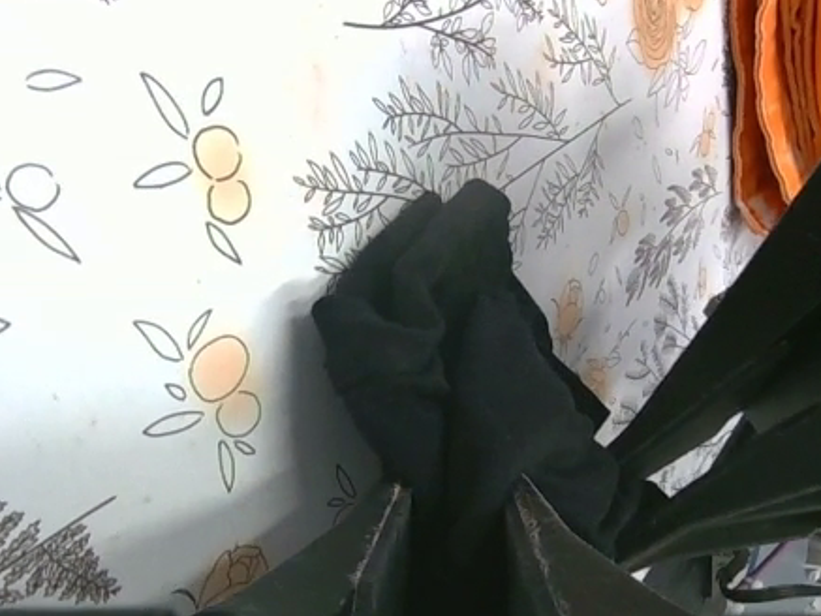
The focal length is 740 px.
**Question:** The orange cloth seen at (818, 6): left or right of the hand?
**Answer:** right

